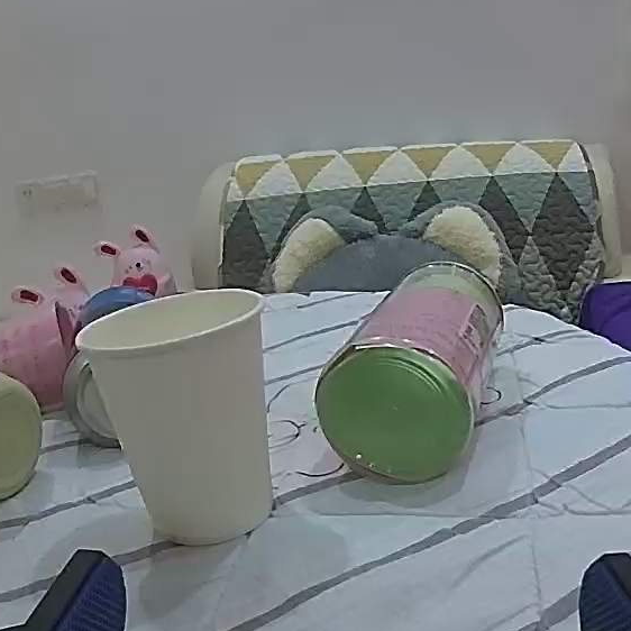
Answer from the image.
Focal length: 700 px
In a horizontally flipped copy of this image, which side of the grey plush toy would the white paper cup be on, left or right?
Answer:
right
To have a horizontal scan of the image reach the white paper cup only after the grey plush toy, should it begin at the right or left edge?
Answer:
right
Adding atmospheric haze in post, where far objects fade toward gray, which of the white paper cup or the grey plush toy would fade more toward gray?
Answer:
the grey plush toy
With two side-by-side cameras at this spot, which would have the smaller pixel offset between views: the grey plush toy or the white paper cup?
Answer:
the grey plush toy
